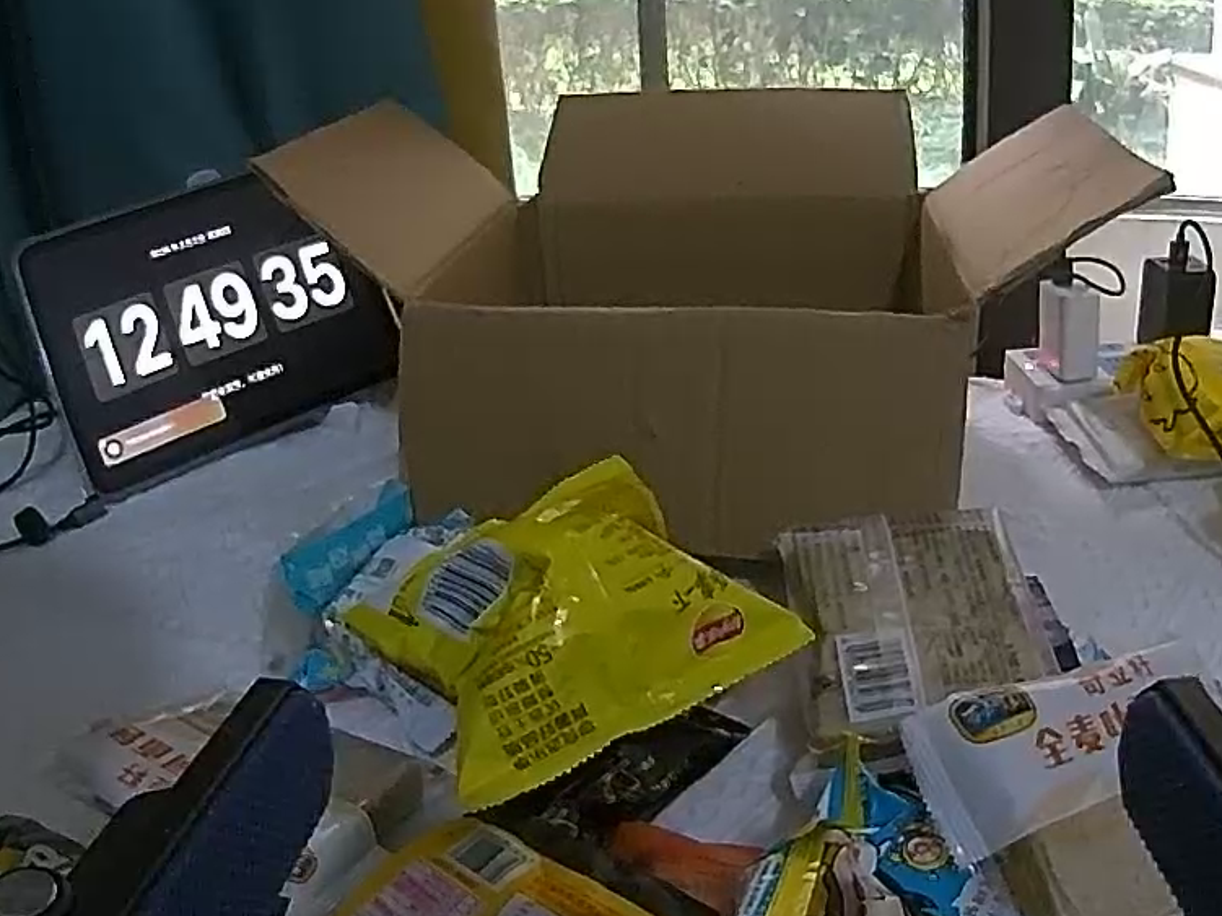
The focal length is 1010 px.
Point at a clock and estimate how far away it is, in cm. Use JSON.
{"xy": [199, 321], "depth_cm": 60.5}
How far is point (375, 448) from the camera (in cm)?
61.7
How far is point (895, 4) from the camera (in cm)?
199.8
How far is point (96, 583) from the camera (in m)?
0.468
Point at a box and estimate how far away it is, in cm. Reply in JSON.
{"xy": [750, 365], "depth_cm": 45.1}
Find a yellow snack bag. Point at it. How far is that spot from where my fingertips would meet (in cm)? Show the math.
Where the fingertips would meet: at (730, 681), depth: about 12.9 cm
Yellow snack bag: at (560, 622), depth: about 30.9 cm
Forward = object depth - fingertip depth = 30.9 - 12.9 = 18.0 cm
Right of the fingertips: about -5.2 cm
Down from the fingertips: about 3.2 cm
Straight-line distance = sqrt(forward^2 + right^2 + down^2) = sqrt(18.0^2 + (-5.2)^2 + 3.2^2) = 19.0 cm
